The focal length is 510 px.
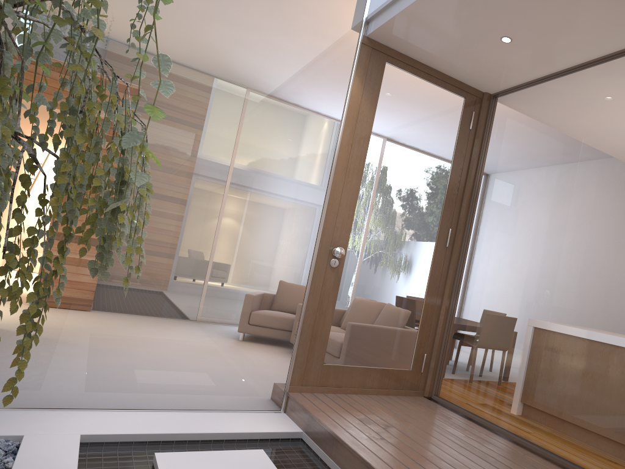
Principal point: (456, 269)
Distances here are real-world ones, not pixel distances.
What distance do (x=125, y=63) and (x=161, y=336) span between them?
4.97 feet

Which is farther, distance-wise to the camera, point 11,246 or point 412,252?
point 412,252

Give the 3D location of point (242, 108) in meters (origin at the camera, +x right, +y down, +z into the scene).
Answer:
(-1.32, -0.98, 3.12)

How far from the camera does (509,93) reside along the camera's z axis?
396 cm

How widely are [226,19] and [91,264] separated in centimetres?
251

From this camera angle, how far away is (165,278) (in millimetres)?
2957

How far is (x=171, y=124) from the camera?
9.57ft

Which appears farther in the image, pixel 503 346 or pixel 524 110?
pixel 524 110

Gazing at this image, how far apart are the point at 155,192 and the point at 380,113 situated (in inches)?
60.0

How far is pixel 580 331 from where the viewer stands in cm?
297

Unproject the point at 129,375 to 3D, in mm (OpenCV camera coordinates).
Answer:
(-1836, 597, 2892)

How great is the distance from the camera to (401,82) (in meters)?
3.72

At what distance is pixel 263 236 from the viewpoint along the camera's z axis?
128 inches

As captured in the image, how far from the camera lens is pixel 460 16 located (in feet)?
10.1

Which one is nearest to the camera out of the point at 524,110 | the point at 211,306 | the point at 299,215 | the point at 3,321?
the point at 3,321

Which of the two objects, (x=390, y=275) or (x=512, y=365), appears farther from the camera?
(x=390, y=275)

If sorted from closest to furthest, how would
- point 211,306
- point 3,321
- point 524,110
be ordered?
point 3,321 < point 211,306 < point 524,110

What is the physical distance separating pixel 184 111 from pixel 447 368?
247 centimetres

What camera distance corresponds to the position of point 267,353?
10.9ft

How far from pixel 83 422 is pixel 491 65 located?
322 centimetres

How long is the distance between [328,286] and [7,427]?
1.75m

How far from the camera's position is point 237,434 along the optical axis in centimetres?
288

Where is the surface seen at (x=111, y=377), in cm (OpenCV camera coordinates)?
(-191, 60, 285)
